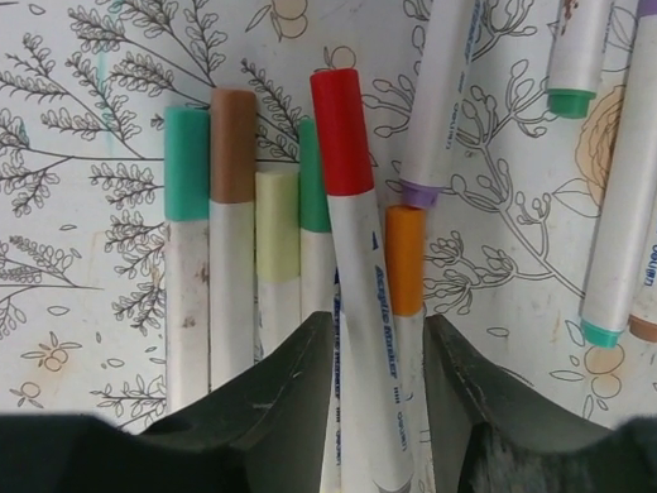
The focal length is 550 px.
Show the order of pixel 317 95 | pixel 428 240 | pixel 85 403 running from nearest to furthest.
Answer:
pixel 317 95 < pixel 428 240 < pixel 85 403

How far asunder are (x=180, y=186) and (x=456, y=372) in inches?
3.73

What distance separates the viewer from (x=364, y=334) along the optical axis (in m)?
0.150

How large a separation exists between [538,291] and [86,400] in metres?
0.149

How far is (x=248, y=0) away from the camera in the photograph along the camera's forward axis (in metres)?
0.150

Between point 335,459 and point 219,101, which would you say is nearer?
point 219,101

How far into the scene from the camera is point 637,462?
0.031 m

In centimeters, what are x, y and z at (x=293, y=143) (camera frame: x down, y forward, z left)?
(-2.9, 15.7, 0.9)

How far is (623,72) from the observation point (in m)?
0.144

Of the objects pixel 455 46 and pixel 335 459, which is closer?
pixel 455 46

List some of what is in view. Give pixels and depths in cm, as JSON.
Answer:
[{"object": "orange cap", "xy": [403, 258], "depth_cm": 15.2}, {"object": "red cap", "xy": [343, 132], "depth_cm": 13.5}]

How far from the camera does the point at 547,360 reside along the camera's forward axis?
0.546 ft

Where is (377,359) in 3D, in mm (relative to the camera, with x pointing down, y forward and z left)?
(31, 151, -14)

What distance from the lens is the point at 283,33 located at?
151mm

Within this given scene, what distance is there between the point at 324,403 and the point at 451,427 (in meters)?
0.047

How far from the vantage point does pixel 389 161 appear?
0.156 meters

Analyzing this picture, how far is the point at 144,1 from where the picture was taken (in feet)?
0.502

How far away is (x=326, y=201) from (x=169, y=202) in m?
0.044
